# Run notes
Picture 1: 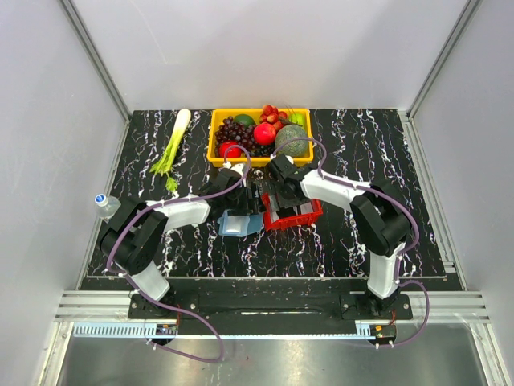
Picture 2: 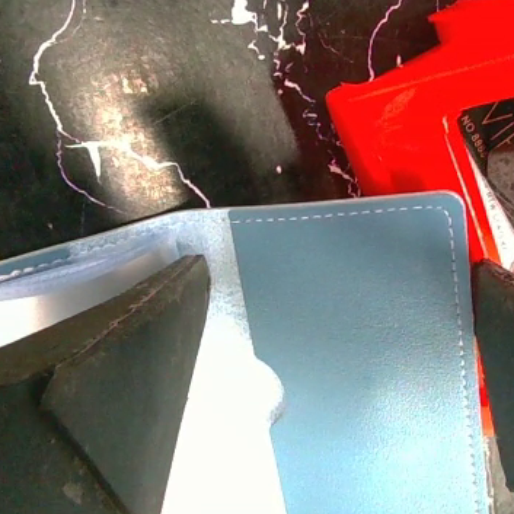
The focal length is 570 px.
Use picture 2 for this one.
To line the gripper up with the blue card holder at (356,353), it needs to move 0.2 in to the right.
